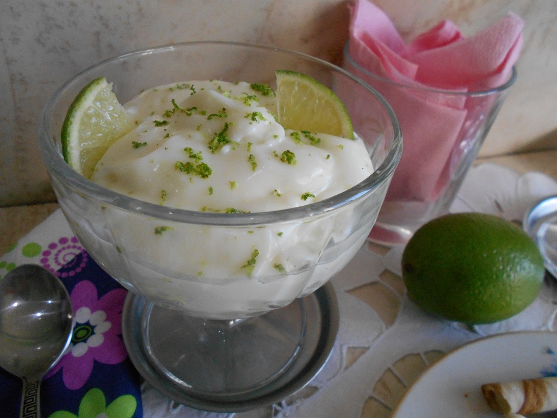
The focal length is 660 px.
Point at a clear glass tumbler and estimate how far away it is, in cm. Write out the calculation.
Pixel: (430, 148)
Endpoints: (400, 244), (448, 90)
Apparent span = sqrt((448 - 400)^2 + (244 - 90)^2) = 161 px
Actual span ≈ 7.2 cm
Distance = focal length * actual span / apparent span = 660 * 7.2 / 161 = 29.5 cm
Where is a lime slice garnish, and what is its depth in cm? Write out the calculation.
Pixel: (92, 125)
Endpoints: (76, 170), (107, 84)
Apparent span = sqrt((107 - 76)^2 + (170 - 84)^2) = 91 px
Actual span ≈ 3.0 cm
Distance = focal length * actual span / apparent span = 660 * 3.0 / 91 = 21.8 cm
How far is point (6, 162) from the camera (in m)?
0.29
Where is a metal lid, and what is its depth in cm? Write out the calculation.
Pixel: (230, 397)
Endpoints: (132, 358), (332, 345)
Apparent span = sqrt((332 - 132)^2 + (358 - 345)^2) = 200 px
Actual span ≈ 7.3 cm
Distance = focal length * actual span / apparent span = 660 * 7.3 / 200 = 24.1 cm
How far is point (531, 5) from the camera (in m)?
0.33
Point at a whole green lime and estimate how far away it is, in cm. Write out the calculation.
Pixel: (471, 269)
Endpoints: (402, 263), (543, 274)
Apparent span = sqrt((543 - 402)^2 + (274 - 263)^2) = 141 px
Actual span ≈ 5.4 cm
Distance = focal length * actual span / apparent span = 660 * 5.4 / 141 = 25.3 cm
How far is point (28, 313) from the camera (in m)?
0.24
